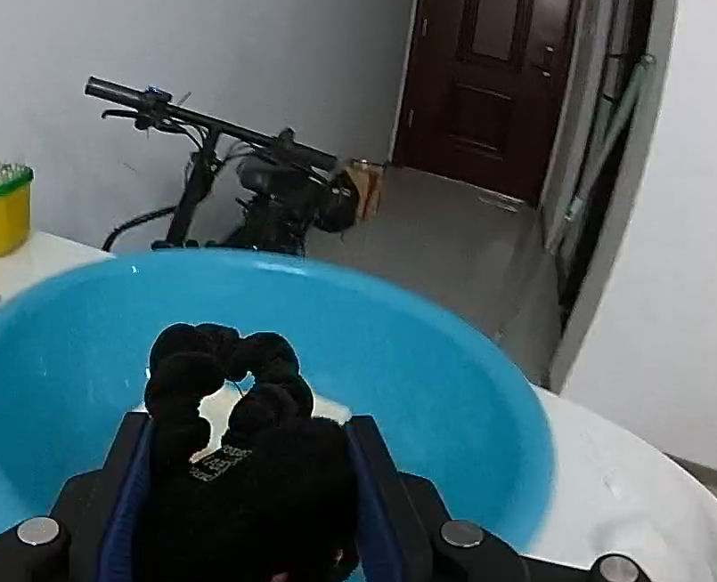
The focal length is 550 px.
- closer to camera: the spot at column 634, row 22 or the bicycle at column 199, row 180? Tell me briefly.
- The bicycle at column 199, row 180 is nearer.
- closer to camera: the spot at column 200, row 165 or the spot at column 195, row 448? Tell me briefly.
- The spot at column 195, row 448 is nearer.
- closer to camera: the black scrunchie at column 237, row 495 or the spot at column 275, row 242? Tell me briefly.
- The black scrunchie at column 237, row 495 is nearer.
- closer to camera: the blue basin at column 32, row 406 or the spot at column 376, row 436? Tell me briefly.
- The spot at column 376, row 436 is nearer.
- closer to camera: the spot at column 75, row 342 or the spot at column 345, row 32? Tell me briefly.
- The spot at column 75, row 342 is nearer.
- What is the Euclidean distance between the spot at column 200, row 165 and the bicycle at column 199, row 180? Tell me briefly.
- I'd say 30 millimeters.
